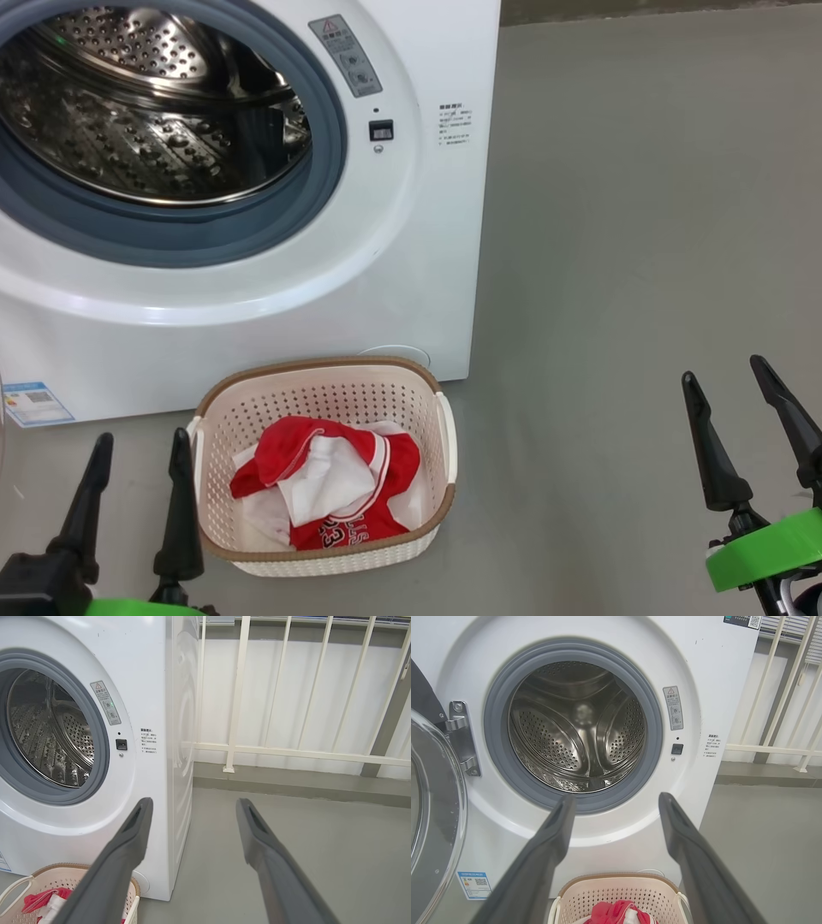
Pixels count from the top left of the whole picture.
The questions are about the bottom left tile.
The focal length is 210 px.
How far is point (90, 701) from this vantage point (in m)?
0.39

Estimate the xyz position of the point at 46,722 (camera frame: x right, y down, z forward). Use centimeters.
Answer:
(-56.6, -16.9, 68.8)

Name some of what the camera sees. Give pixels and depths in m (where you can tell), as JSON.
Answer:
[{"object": "cream basket", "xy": [10, 894]}, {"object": "white washing machine", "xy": [153, 672], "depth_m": 0.342}, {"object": "white railing", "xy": [299, 753], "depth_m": 1.243}]

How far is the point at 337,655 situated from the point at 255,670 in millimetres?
419

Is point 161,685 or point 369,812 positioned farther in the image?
point 369,812

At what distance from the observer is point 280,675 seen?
1.14 meters

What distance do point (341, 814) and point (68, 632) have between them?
124.5 centimetres

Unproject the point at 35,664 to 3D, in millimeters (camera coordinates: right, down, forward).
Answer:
(-319, -198, 356)

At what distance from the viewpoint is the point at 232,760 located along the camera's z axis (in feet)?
4.16

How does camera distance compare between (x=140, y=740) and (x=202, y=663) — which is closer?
(x=140, y=740)

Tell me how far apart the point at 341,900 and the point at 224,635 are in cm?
120.5

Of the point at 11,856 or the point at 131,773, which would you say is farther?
the point at 11,856

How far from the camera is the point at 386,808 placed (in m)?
1.13

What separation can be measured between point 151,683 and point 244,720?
0.98 metres

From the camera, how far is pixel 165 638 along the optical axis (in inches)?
12.79

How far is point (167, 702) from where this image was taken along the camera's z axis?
0.37m

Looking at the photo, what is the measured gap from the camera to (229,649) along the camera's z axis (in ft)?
3.62

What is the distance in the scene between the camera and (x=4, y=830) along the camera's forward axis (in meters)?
0.52
